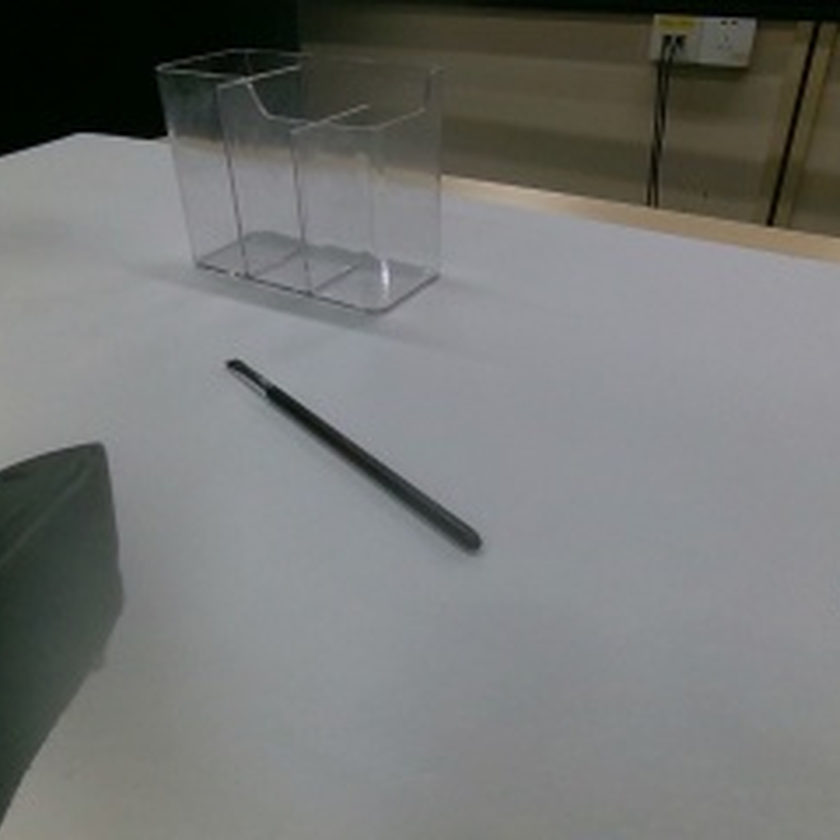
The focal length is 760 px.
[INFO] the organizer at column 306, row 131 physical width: 131 millimetres.
